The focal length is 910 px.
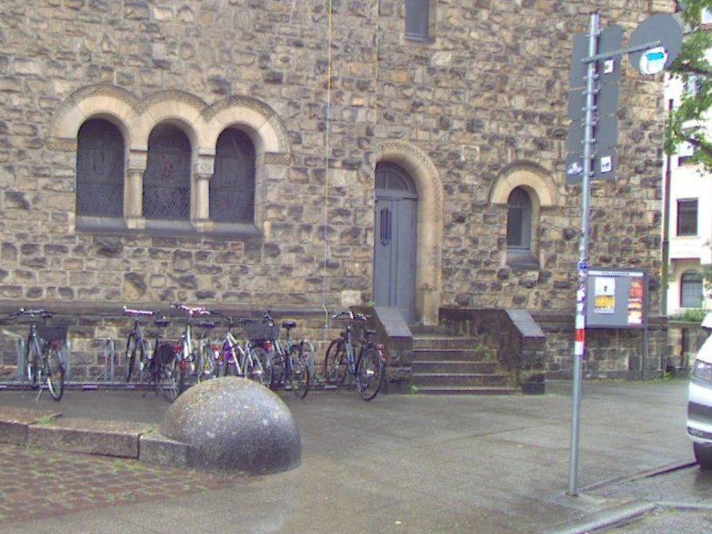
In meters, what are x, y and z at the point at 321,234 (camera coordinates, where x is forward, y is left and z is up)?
(14.10, 0.56, 0.48)

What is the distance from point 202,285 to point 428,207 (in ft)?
15.7

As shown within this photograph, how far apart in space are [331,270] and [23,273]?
15.4 feet

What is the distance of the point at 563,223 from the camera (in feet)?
57.3

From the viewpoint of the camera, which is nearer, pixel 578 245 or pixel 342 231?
pixel 342 231

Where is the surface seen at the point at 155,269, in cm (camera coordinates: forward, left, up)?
(1287, 288, -3)

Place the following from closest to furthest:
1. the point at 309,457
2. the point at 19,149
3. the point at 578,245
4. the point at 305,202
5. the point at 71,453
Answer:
the point at 71,453 → the point at 309,457 → the point at 19,149 → the point at 305,202 → the point at 578,245

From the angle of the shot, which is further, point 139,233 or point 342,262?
point 342,262

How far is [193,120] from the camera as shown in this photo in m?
13.2

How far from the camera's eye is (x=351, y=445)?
884 centimetres

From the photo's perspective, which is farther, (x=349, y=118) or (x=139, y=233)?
(x=349, y=118)

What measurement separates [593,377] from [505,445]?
8.32 meters

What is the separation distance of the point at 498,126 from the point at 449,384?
5079 mm

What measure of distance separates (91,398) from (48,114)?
13.2ft

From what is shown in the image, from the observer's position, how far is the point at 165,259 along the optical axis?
511 inches

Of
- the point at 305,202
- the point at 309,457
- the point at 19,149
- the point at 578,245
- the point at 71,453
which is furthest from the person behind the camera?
the point at 578,245

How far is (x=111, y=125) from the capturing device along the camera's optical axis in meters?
13.0

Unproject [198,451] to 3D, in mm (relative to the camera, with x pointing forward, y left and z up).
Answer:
(7436, 1301, -1473)

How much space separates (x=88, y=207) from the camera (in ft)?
42.2

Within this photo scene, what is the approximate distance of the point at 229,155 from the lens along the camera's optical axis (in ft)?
45.6

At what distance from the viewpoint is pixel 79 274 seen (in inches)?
487

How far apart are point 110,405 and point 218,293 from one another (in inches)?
128

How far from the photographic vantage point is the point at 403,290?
16261mm
